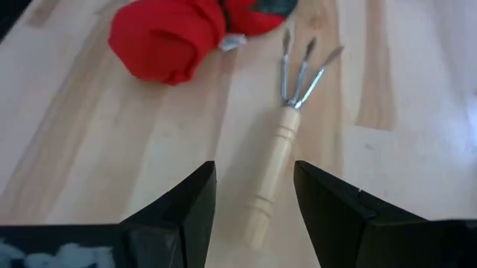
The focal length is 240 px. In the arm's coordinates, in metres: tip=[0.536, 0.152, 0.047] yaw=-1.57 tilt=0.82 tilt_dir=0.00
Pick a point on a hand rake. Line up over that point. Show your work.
Hand rake: at (287, 130)
Going straight down, the gripper lands at: (255, 193)
Error right in the picture ≈ 0.022 m
Error up in the picture ≈ 0.041 m
Picture right, in the arm's axes = (cos(yaw), sin(yaw)) = (cos(-1.57), sin(-1.57)) = (0.001, -1.000)
Picture up, in the arm's axes = (-sin(yaw), cos(yaw)) = (1.000, 0.001)
Move = error right × picture right + error up × picture up = 0.022 × (0.001, -1.000) + 0.041 × (1.000, 0.001) = (0.041, -0.022) m
Goal = tip + move = (0.536, 0.152) + (0.041, -0.022) = (0.577, 0.130) m
Distance to move = √(0.041² + (-0.022)²) = 0.047 m
Already lined up (within 0.02 m)? 0.047 ≥ 0.02, so no
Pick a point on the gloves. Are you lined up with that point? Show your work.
Gloves: at (175, 33)
Going straight down, the gripper lands at: (255, 193)
Error right in the picture ≈ -0.047 m
Error up in the picture ≈ 0.082 m
Picture right, in the arm's axes = (cos(yaw), sin(yaw)) = (cos(-1.57), sin(-1.57)) = (0.001, -1.000)
Picture up, in the arm's axes = (-sin(yaw), cos(yaw)) = (1.000, 0.001)
Move = error right × picture right + error up × picture up = -0.047 × (0.001, -1.000) + 0.082 × (1.000, 0.001) = (0.082, 0.047) m
Goal = tip + move = (0.536, 0.152) + (0.082, 0.047) = (0.618, 0.199) m
Distance to move = √(0.082² + 0.047²) = 0.095 m
Lined up (within 0.02 m)? 0.095 ≥ 0.02, so no
